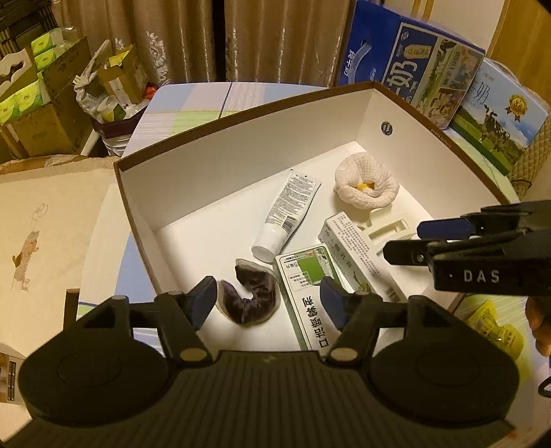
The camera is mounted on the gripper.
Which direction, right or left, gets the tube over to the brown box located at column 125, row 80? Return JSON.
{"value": "left"}
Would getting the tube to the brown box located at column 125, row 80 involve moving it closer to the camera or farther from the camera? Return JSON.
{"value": "farther"}
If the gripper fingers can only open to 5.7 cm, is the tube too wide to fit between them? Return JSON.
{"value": false}
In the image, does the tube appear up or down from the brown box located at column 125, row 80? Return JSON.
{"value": "down"}
